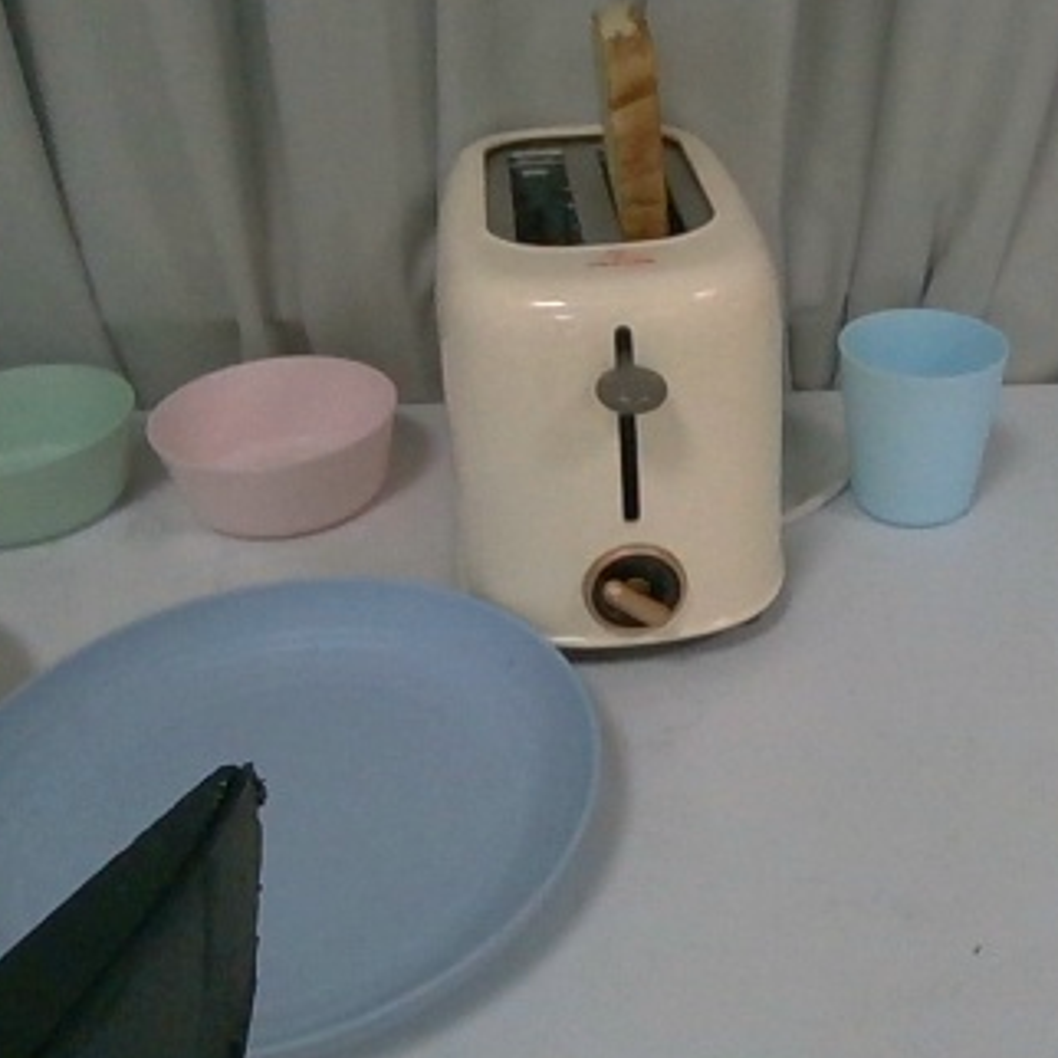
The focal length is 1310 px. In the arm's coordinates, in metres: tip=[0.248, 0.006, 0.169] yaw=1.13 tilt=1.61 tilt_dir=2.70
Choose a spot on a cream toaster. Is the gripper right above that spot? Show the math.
Cream toaster: at (616, 372)
Spot straight below the gripper: below the picture
Error right in the picture: about -0.018 m
Error up in the picture: about 0.341 m
Picture right, in the arm's axes = (cos(yaw), sin(yaw)) = (cos(1.13), sin(1.13)) = (0.427, 0.904)
Picture up, in the arm's axes = (-sin(yaw), cos(yaw)) = (-0.904, 0.427)
Move = error right * picture right + error up * picture up = -0.018 * (0.427, 0.904) + 0.341 * (-0.904, 0.427) = (-0.316, 0.129) m
Target = tip + move = (0.248, 0.006) + (-0.316, 0.129) = (-0.068, 0.135) m
Length of the move = sqrt((-0.316)^2 + 0.129^2) = 0.341 m
Lined up (within 0.02 m)? 0.341 >= 0.02, so no
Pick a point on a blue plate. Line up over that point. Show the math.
Blue plate: at (418, 734)
Spot straight below the gripper: below the picture
Error right in the picture: about -0.098 m
Error up in the picture: about 0.312 m
Picture right, in the arm's axes = (cos(yaw), sin(yaw)) = (cos(1.13), sin(1.13)) = (0.427, 0.904)
Picture up, in the arm's axes = (-sin(yaw), cos(yaw)) = (-0.904, 0.427)
Move = error right * picture right + error up * picture up = -0.098 * (0.427, 0.904) + 0.312 * (-0.904, 0.427) = (-0.324, 0.045) m
Target = tip + move = (0.248, 0.006) + (-0.324, 0.045) = (-0.076, 0.051) m
Length of the move = sqrt((-0.324)^2 + 0.045^2) = 0.327 m
Already lined up (within 0.02 m)? 0.327 >= 0.02, so no
